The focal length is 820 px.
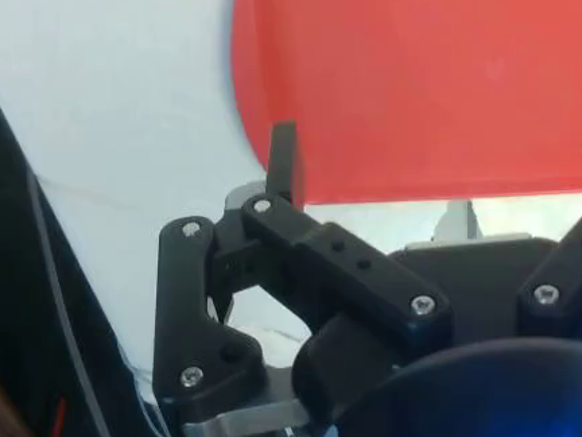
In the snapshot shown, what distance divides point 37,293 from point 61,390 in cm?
15.5

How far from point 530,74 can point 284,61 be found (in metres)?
0.186

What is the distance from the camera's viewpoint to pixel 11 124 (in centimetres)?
68.5

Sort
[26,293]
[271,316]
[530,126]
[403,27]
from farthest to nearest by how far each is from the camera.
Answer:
[26,293] > [271,316] > [530,126] > [403,27]

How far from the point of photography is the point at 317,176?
705 mm

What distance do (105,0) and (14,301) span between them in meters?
0.788

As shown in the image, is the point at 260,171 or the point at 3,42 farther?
the point at 260,171

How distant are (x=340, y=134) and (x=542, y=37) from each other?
0.569 ft

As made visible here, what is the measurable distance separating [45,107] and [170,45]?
12.5cm

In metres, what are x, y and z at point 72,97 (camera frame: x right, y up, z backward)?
(-0.173, 0.095, -0.662)

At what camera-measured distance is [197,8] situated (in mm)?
596

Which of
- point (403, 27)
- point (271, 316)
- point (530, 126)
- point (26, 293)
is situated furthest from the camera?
point (26, 293)

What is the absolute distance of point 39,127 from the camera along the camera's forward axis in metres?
0.686

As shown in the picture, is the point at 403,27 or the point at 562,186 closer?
the point at 403,27

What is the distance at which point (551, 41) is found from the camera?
59.6 cm

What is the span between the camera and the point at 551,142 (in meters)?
0.665

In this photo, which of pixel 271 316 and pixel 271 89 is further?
pixel 271 316

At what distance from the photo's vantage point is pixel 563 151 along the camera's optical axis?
26.50 inches

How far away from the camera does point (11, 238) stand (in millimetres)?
1305

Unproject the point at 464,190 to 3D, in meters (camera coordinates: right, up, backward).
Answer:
(0.151, 0.024, -0.710)

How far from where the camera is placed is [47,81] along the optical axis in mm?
651

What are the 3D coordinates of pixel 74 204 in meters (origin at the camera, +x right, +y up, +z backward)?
(-0.195, 0.013, -0.750)

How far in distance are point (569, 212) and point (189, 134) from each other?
0.344 metres
